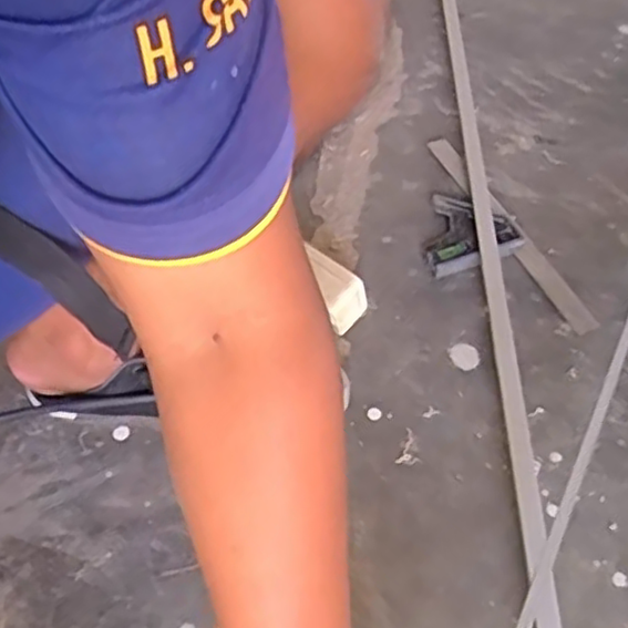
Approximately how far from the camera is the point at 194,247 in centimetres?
27.0

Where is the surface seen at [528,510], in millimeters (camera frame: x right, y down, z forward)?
(170, 155, 570)

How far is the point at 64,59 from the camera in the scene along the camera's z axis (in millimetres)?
225

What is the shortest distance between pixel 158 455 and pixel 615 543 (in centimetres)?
37.7

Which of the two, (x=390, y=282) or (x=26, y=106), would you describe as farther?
(x=390, y=282)

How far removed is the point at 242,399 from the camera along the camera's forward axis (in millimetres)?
303

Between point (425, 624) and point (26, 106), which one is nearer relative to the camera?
point (26, 106)

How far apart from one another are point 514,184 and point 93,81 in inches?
26.93

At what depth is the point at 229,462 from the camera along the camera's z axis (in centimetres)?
30.6

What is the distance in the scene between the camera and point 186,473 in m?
0.317

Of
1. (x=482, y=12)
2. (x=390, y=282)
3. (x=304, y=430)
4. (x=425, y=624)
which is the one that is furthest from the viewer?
(x=482, y=12)

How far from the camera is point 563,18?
1137 millimetres

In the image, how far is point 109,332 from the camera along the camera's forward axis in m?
0.403

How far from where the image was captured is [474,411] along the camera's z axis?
0.636m

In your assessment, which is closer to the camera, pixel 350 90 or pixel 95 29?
pixel 95 29

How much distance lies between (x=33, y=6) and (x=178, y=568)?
437 millimetres

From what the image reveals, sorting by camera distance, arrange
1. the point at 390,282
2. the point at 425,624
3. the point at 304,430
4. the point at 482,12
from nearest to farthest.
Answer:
the point at 304,430, the point at 425,624, the point at 390,282, the point at 482,12

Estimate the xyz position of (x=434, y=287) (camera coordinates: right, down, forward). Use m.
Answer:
(0.120, -0.026, 0.732)

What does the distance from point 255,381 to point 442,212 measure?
547 millimetres

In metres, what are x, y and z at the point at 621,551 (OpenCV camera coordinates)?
(0.244, 0.188, 0.565)

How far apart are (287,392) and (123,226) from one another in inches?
3.58

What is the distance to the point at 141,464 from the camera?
61.2cm

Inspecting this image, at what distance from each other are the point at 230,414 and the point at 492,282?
0.472 meters
